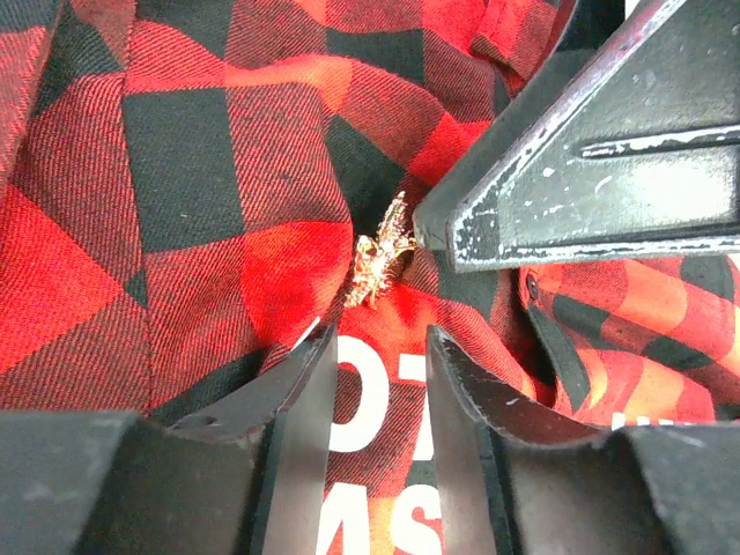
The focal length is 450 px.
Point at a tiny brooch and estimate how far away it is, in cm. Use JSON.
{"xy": [376, 254], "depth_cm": 15.5}
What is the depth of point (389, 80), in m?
0.145
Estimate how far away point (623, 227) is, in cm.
10.0
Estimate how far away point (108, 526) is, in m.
0.034
